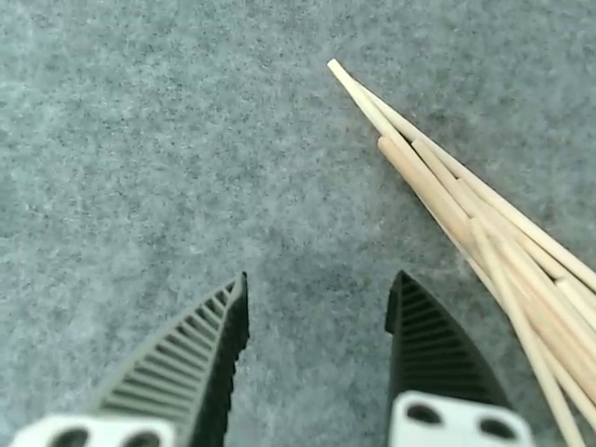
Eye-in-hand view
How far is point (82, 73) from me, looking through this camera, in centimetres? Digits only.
17.7
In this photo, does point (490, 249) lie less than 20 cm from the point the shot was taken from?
Yes.
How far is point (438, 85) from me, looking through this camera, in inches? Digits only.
7.5
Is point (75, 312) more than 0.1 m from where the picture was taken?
Yes.
